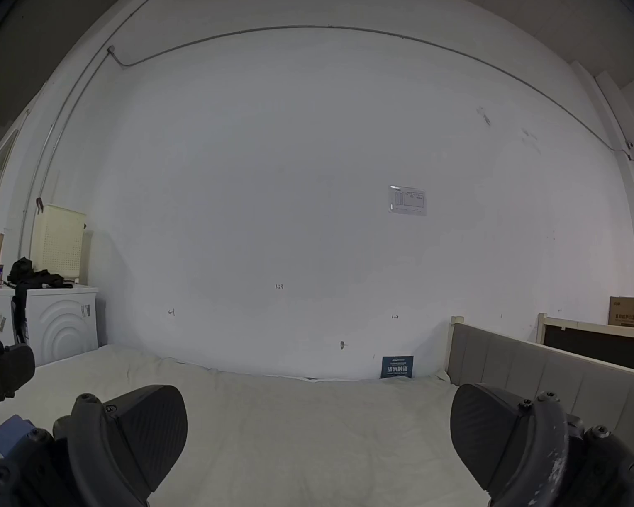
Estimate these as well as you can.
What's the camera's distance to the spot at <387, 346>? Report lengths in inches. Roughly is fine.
44 inches.
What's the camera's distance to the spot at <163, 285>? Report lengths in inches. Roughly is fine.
46 inches.
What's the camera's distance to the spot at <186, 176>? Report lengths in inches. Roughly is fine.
50 inches.
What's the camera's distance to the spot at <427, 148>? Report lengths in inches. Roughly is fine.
50 inches.
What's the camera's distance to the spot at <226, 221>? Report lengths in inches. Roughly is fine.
48 inches.
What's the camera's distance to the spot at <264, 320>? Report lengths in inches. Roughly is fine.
45 inches.
